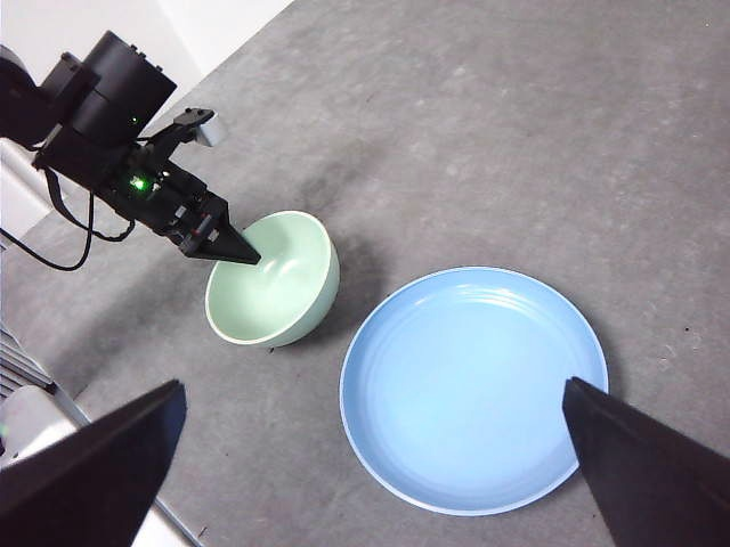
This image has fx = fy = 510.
Query: What distance separates the plate at column 473, row 389 from the camera? Reply in plain English.
Result: Seen from the camera, the plate at column 473, row 389 lies at a depth of 40.2cm.
Query: How much extra depth does the bowl at column 286, row 279 have over the point at column 368, row 494? Reply in plain English.
Result: The distance from the camera to the bowl at column 286, row 279 exceeds that to the point at column 368, row 494 by 13.4cm.
Query: From where this photo was taken, how far away is the point at column 373, row 125? Reply in plain English.
Result: Seen from the camera, the point at column 373, row 125 lies at a depth of 65.1cm.
Query: How far is the point at column 373, row 75 from me, looking through this camera? Reply in plain English.
Result: The point at column 373, row 75 appears at a camera distance of 72.0cm.
